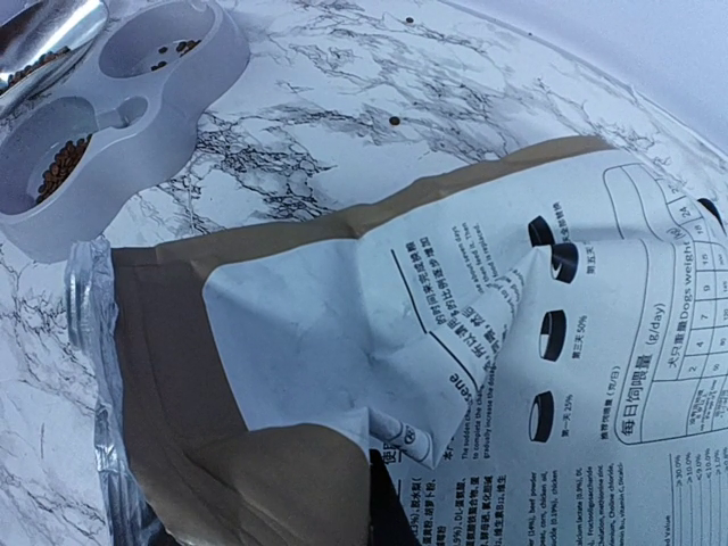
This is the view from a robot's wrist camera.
the spot at pixel (36, 251) depth from viewpoint = 25.3 cm
the spot at pixel (363, 489) depth from viewpoint = 7.3 cm
the spot at pixel (269, 60) depth from viewpoint = 34.1 cm
